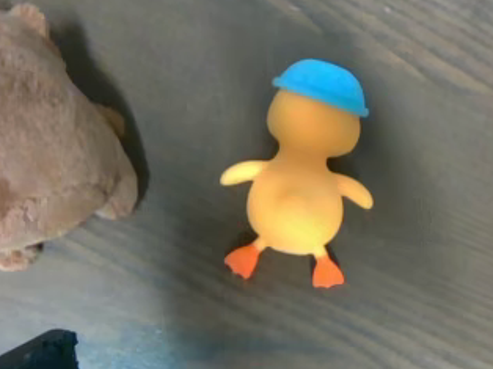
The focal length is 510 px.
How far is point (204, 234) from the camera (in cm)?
27.5
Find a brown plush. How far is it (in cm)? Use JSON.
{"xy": [14, 167], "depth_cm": 19.3}
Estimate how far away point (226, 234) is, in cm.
27.7
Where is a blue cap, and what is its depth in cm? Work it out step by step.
Position in the image: (314, 77)
Edge pixels: (286, 69), (363, 96)
Apparent span = sqrt((363 - 286)**2 + (96 - 69)**2) = 82 px
True span ~ 4.3 cm
Distance = focal length * true span / apparent span = 510 * 4.3 / 82 = 26.7 cm
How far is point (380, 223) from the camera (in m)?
0.299
